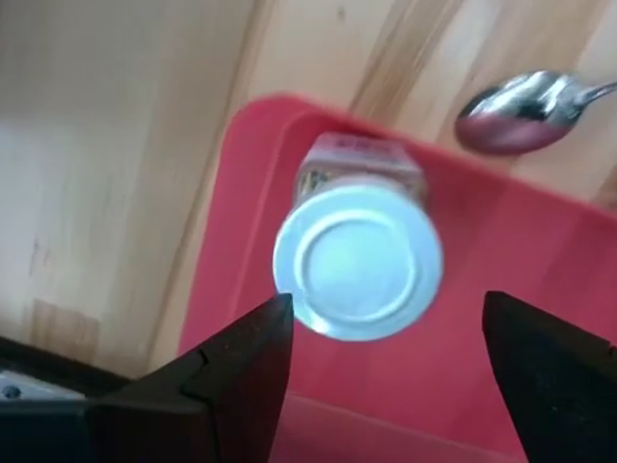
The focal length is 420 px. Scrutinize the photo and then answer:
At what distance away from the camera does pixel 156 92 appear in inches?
8.24

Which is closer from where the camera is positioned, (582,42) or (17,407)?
(17,407)

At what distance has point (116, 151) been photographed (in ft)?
0.728

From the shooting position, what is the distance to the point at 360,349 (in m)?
0.248

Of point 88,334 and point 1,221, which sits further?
point 88,334

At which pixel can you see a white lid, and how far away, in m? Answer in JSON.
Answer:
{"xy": [357, 262], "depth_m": 0.108}

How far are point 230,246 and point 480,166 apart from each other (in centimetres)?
13.6

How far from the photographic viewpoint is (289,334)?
0.334ft

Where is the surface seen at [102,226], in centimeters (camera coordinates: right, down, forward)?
(-11.0, -0.2, 23.8)

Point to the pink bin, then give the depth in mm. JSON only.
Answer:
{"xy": [543, 270], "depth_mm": 216}

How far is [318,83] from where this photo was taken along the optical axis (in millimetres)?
198

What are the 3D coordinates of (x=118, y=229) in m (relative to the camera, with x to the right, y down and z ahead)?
(-0.101, -0.001, 0.237)

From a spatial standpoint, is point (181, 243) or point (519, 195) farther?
point (181, 243)

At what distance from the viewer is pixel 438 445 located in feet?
0.866

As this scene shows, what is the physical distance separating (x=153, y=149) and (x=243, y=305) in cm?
9.6

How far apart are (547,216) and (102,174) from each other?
229mm

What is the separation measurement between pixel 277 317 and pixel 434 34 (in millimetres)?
155

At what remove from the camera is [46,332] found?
0.268 meters

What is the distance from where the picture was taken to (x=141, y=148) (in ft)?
0.722
